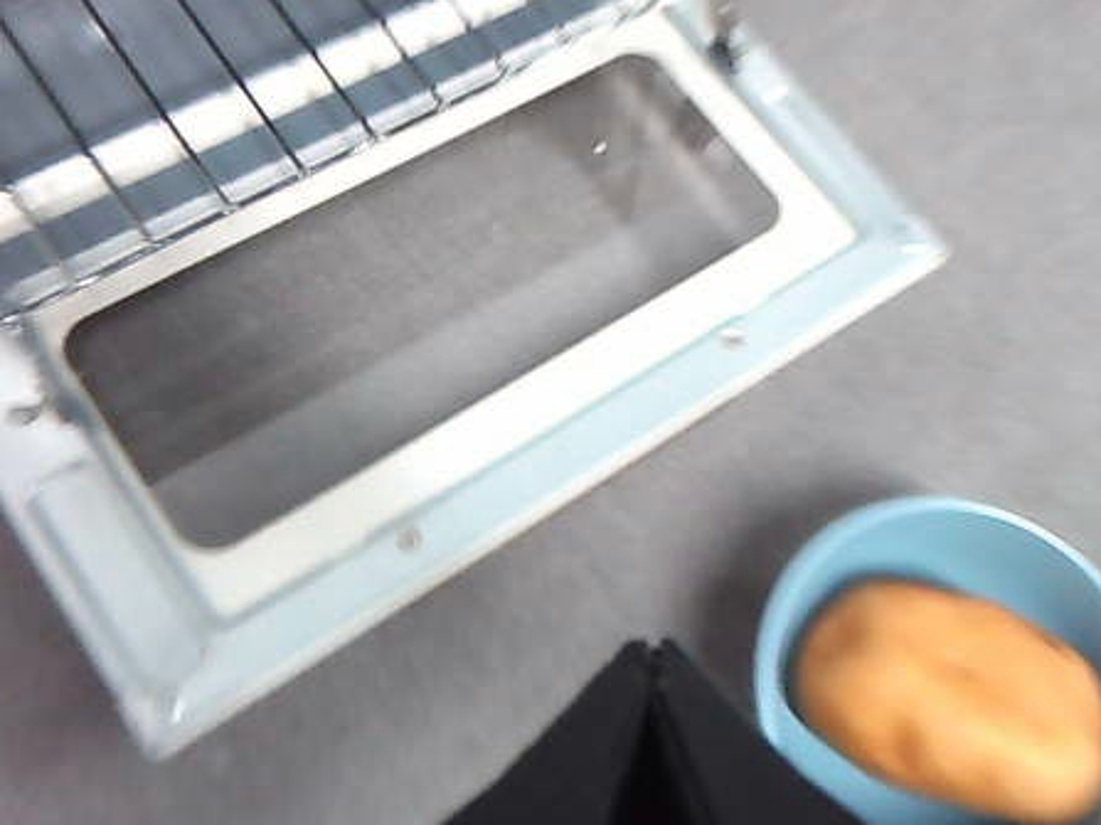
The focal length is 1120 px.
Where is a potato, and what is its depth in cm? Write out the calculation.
Location: (961, 703)
Edge pixels: (930, 793), (993, 604)
Apparent size = sqrt((993 - 930)**2 + (793 - 604)**2) = 199 px
Real size ~ 5.9 cm
Distance = focal length * real size / apparent size = 1120 * 5.9 / 199 = 33.2 cm
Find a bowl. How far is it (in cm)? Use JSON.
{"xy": [971, 547], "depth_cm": 35.3}
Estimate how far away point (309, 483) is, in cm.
37.1
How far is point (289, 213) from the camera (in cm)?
36.2
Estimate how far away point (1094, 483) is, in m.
0.415
